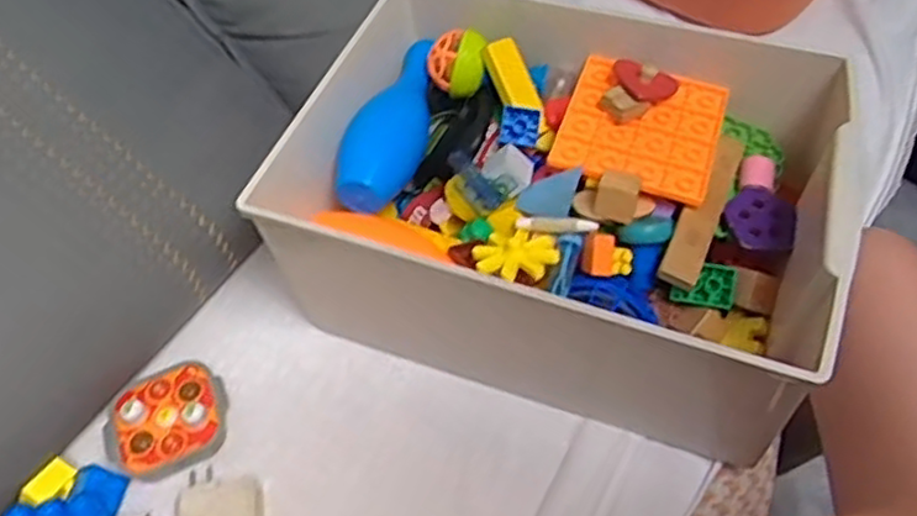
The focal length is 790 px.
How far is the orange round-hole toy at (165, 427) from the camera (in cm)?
61.0
